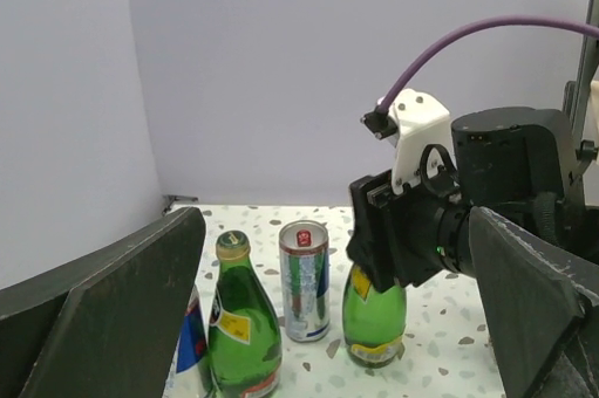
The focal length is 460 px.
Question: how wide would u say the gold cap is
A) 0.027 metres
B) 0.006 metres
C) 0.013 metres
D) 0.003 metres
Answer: A

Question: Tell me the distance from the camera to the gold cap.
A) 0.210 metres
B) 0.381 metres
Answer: B

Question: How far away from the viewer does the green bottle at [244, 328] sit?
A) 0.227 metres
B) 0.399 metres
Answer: B

